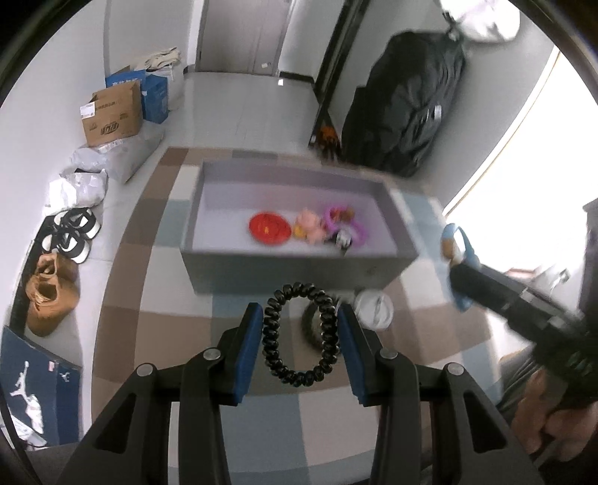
Query: At what distance from the camera does the grey box at (292, 267) appear? (Unit: centimetres)
Result: 15.6 centimeters
Query: Please tell me the depth of the red disc as seen from the camera. (Unit: centimetres)
Result: 22.3 centimeters
Query: Of the two, the pink toy at (310, 226) and the spot at pixel (302, 440), which is closest to the camera?
Result: the spot at pixel (302, 440)
Query: Judging from the image, how far is the white round lid at (374, 310) from the spot at pixel (425, 239)? (Unit: centimetres)
Result: 15.2 centimeters
